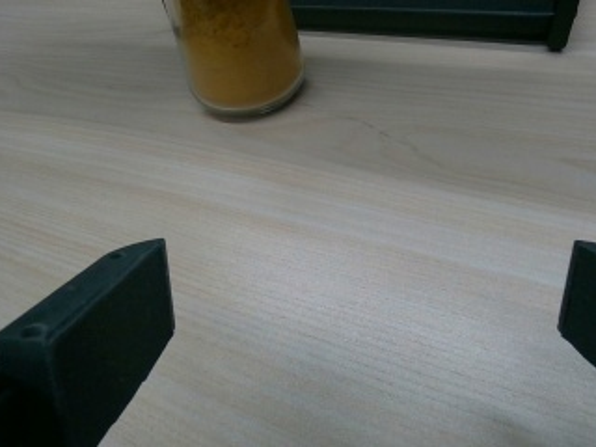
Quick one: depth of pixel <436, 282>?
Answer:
18.8 centimetres
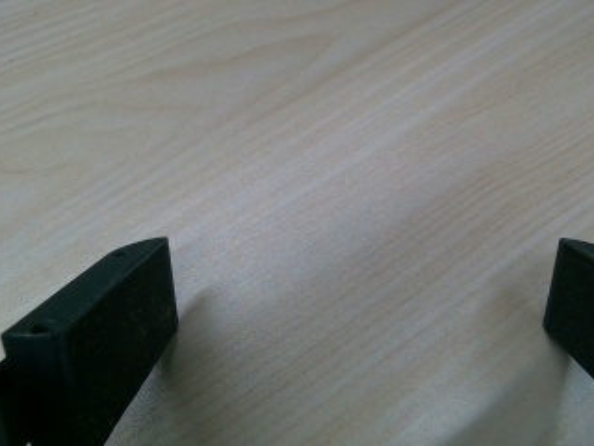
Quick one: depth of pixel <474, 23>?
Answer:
18.7 centimetres
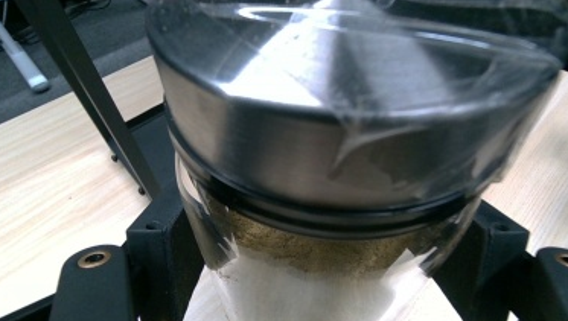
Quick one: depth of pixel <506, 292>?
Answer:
7.3 centimetres
